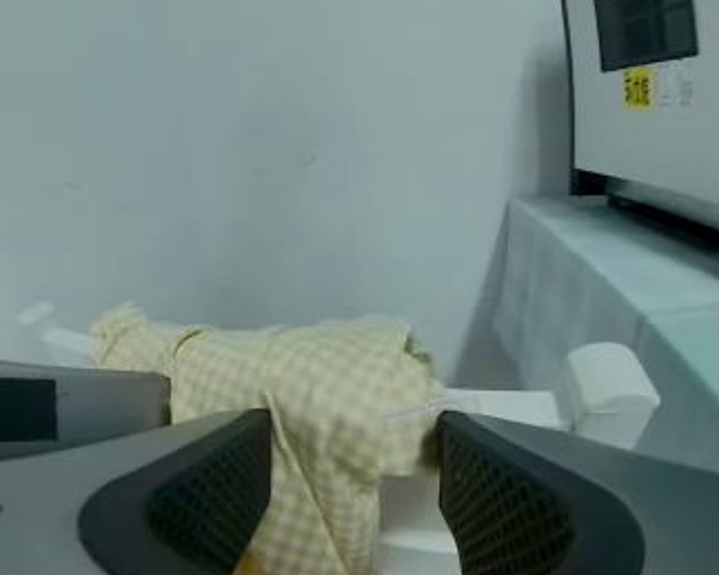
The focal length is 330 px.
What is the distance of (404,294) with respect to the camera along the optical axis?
36.97 inches

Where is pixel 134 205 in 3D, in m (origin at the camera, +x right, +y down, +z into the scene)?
(-0.588, -0.203, 0.754)

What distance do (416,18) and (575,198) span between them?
0.56 m

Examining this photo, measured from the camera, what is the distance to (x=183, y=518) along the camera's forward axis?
0.07 metres

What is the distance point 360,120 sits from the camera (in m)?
0.77

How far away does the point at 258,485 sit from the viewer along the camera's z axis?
10.7 cm

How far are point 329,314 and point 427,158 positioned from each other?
53.5 cm

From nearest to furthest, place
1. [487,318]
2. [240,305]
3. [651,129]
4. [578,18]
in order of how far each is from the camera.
[651,129]
[578,18]
[487,318]
[240,305]

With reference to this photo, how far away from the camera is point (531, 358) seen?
1.951 feet

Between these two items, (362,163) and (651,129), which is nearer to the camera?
(651,129)

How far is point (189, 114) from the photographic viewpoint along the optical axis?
85.1 centimetres

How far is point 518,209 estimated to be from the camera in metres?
0.70

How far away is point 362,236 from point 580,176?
0.55m

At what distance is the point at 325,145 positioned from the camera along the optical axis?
81.4 centimetres

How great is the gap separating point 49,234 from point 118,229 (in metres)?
0.18

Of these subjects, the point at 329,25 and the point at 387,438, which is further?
the point at 329,25

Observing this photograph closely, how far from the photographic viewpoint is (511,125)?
694mm

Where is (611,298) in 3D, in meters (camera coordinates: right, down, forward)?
(0.276, 0.018, 0.321)

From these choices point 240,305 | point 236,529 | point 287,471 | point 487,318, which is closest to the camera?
point 236,529

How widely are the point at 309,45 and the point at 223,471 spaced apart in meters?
0.91

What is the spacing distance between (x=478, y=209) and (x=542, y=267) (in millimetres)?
300

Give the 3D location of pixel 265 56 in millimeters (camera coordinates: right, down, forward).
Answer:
(-250, -604, 740)

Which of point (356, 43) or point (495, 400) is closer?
point (495, 400)
